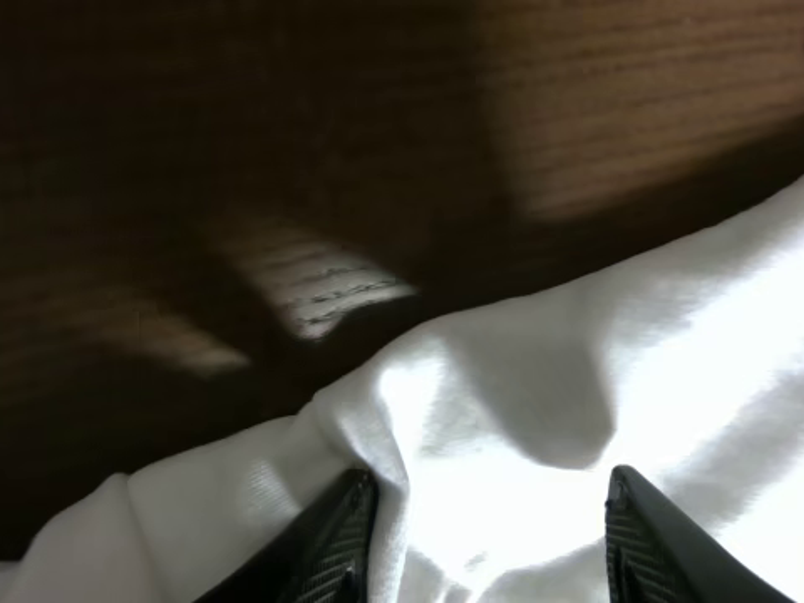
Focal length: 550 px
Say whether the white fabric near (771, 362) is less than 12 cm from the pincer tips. Yep.
